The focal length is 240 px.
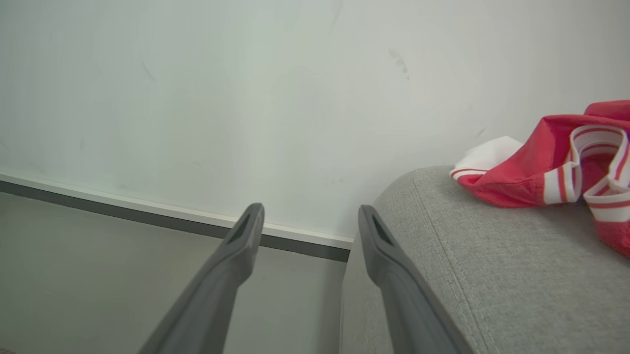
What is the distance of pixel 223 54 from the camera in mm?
382

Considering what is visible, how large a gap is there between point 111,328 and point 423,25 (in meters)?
0.675

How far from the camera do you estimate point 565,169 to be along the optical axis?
156 mm

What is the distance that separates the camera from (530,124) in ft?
1.221

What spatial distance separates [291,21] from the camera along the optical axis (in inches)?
13.65

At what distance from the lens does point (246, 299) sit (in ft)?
1.520

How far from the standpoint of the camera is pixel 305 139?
43.8 centimetres

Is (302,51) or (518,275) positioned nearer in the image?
(518,275)

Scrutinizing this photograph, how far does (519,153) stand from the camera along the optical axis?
0.205 metres

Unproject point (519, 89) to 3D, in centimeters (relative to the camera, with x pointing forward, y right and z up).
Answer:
(34.9, 31.8, 16.4)

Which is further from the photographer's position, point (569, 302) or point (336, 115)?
point (336, 115)

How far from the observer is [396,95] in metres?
0.379

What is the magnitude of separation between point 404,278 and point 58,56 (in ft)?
2.215

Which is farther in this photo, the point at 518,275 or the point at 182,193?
the point at 182,193

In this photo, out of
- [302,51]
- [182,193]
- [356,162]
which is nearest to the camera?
[302,51]

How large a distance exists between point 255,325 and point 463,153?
480mm

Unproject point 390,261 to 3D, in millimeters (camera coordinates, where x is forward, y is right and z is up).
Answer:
(76, 25, -21)

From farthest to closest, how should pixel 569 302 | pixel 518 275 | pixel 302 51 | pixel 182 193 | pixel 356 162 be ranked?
pixel 182 193 > pixel 356 162 > pixel 302 51 > pixel 518 275 > pixel 569 302

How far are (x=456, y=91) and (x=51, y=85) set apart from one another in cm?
75.8

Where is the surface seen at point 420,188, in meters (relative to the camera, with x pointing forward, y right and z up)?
(0.248, 0.112, 0.008)

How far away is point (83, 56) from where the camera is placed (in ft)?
1.343

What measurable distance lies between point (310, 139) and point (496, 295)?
0.362 m

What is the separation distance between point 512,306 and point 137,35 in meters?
0.580
